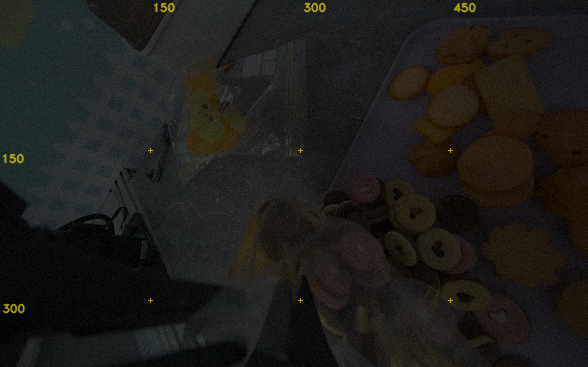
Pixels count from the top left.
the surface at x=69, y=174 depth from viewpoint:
55cm
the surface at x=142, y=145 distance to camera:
63cm
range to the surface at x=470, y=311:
16cm
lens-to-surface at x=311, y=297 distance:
8cm
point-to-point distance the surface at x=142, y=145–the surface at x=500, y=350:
80cm
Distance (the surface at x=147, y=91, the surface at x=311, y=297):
70cm
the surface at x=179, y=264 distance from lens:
38cm
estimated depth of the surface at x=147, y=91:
58cm
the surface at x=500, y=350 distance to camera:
15cm
